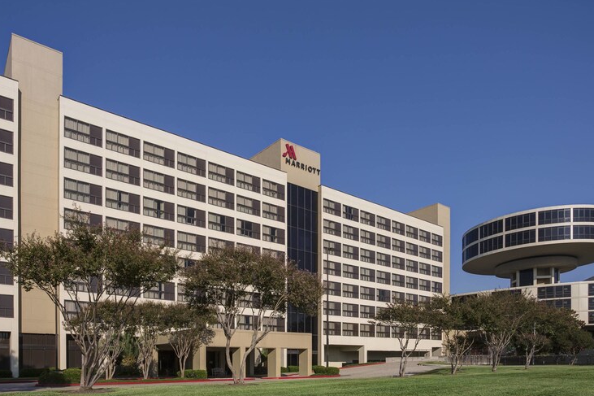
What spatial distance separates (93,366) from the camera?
29.3m

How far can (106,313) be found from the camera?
40.9m

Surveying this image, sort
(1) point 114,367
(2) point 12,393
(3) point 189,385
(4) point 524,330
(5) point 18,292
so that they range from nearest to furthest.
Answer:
(2) point 12,393 → (3) point 189,385 → (1) point 114,367 → (5) point 18,292 → (4) point 524,330

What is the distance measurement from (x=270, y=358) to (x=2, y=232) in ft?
94.1

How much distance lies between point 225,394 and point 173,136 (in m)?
52.3

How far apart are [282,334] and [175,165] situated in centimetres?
2495

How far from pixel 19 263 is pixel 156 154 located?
4264cm

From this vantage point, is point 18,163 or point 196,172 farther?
point 196,172

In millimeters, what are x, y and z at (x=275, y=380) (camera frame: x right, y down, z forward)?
(-1451, 12301, 40077)

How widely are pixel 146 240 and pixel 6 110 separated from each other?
2012 cm

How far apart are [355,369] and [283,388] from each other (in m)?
55.2

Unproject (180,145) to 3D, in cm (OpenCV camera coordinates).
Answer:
(-1454, -650, 7275)

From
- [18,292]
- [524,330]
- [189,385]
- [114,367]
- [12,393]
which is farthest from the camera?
[524,330]

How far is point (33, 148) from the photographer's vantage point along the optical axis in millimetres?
59212

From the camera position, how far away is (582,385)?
27574mm

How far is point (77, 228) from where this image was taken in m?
28.4

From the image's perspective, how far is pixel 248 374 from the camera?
6444 cm

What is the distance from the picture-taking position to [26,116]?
59276 millimetres

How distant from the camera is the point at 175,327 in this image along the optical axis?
50101 mm

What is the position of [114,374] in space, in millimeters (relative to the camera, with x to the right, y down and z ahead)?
(-16719, 16152, 54044)

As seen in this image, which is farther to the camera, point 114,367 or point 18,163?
point 18,163

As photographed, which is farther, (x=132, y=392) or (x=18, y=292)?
(x=18, y=292)

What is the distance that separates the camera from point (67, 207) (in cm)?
5993
